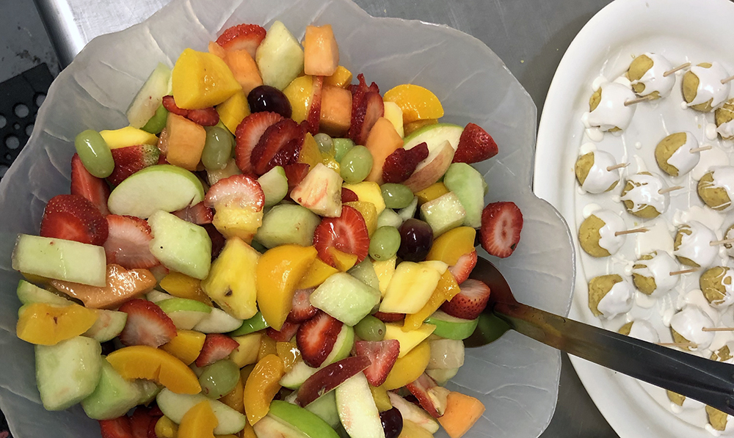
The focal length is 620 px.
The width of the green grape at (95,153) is 0.7 in.
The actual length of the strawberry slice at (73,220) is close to 1.6 in.
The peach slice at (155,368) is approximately 0.7 in in width.
